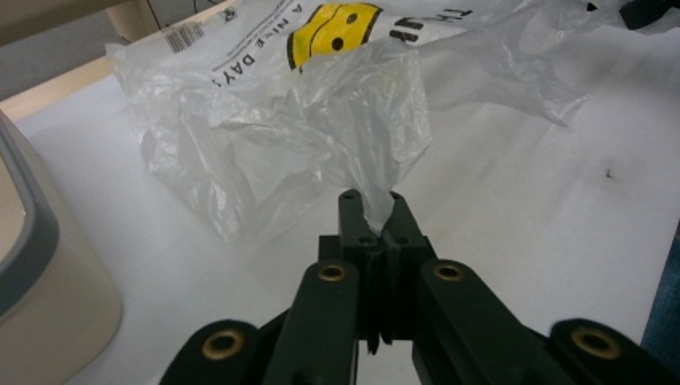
Quick one: the surface at 76,233 or the surface at 568,355, which is farther out from the camera?
The surface at 76,233
What is the distance between the camera and the surface at 602,101?
About 31.1 centimeters
Which has more distance from the camera: the surface at 401,217 or the surface at 194,239?
The surface at 194,239
the surface at 183,207 or the surface at 425,72 nearer to camera
The surface at 183,207
Distance from the surface at 401,217 to the surface at 76,233?
About 22.0 centimeters
